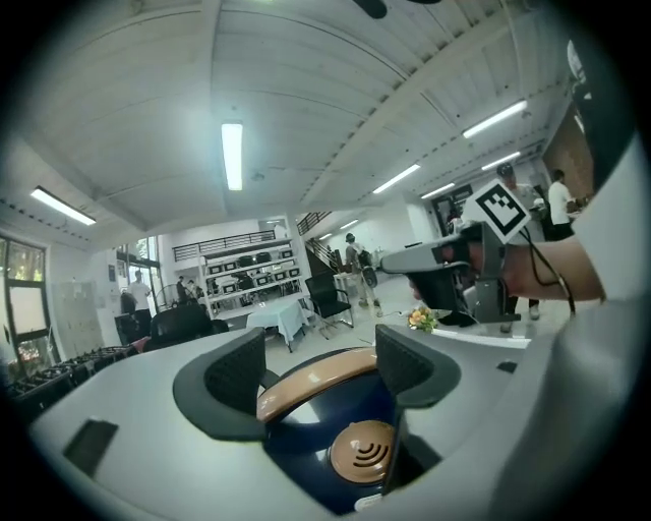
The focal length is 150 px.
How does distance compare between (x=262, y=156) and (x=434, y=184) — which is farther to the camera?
(x=434, y=184)

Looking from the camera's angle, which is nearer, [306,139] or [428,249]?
[428,249]

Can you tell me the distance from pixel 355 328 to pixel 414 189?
4.842 meters

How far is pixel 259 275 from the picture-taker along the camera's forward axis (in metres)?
2.904

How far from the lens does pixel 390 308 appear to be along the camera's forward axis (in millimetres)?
2758

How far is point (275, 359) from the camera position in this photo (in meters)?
1.889

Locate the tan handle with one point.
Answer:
(305,379)

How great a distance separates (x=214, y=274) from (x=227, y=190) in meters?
1.559

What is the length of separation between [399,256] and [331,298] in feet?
8.208

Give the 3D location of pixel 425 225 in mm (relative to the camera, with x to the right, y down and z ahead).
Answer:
(3591, -1075, 4777)

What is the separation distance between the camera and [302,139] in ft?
5.968

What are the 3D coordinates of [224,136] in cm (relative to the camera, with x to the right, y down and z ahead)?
(-91.2, -109.6, 105.1)

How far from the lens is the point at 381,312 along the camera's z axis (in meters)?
2.647

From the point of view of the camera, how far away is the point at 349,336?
215.0 cm

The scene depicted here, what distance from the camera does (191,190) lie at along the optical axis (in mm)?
1931

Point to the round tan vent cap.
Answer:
[364,459]

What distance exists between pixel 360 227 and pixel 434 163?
10.388ft

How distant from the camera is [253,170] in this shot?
7.067 ft

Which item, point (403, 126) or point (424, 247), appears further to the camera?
point (403, 126)
